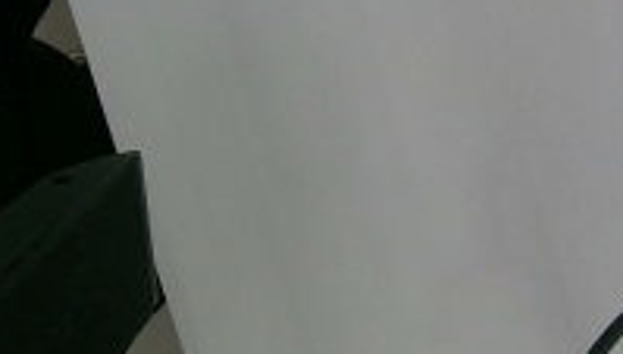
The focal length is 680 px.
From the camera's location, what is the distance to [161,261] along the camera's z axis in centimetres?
32.5

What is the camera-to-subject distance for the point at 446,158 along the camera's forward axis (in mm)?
293

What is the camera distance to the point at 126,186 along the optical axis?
9.1cm

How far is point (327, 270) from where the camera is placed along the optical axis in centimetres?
30.9

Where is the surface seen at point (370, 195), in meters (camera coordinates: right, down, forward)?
(0.027, 0.008, 0.302)

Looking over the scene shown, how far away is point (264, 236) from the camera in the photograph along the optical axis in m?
0.314

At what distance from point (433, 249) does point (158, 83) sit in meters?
0.144

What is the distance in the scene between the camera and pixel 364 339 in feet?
1.014

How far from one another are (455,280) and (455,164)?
5.1cm

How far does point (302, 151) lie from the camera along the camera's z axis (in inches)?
12.06

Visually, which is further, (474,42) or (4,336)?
(474,42)

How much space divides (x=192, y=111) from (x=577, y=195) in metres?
0.175

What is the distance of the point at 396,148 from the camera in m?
0.298

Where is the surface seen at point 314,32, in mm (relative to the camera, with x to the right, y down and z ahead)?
(2, -64, 300)

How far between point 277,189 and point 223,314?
0.063 m

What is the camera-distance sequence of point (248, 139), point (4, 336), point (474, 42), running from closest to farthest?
point (4, 336) < point (474, 42) < point (248, 139)

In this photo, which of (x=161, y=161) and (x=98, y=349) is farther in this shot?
(x=161, y=161)

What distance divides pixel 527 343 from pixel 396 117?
0.377 feet

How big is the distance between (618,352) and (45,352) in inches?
10.73

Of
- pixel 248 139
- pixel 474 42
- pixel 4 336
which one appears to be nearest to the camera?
pixel 4 336

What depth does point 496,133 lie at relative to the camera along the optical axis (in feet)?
0.944

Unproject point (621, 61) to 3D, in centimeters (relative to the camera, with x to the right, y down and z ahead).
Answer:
(13.2, -4.9, 27.4)
